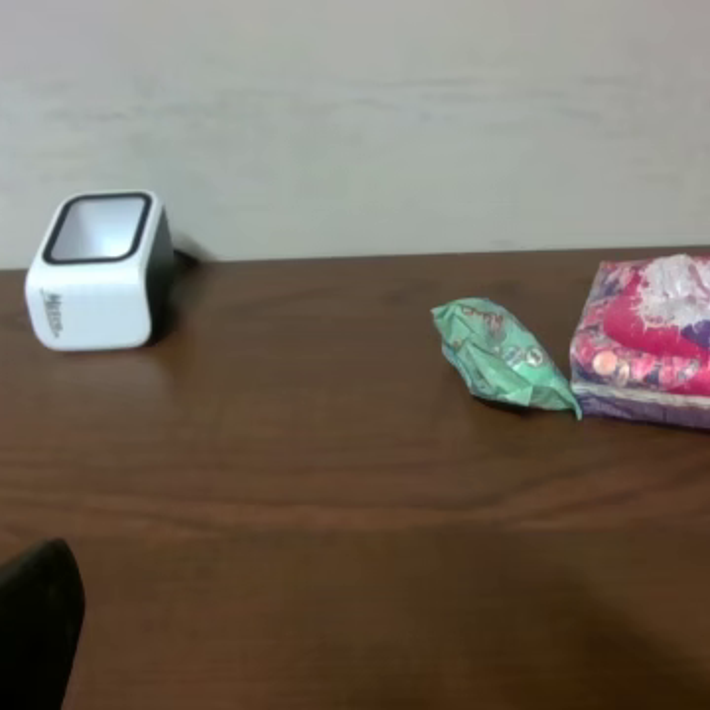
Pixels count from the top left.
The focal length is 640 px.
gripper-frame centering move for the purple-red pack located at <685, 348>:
right by 164 mm; down by 75 mm
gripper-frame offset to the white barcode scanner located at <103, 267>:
left by 205 mm; down by 62 mm; forward by 365 mm
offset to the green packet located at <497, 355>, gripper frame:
right by 65 mm; down by 94 mm; forward by 286 mm
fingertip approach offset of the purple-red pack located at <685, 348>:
256 mm
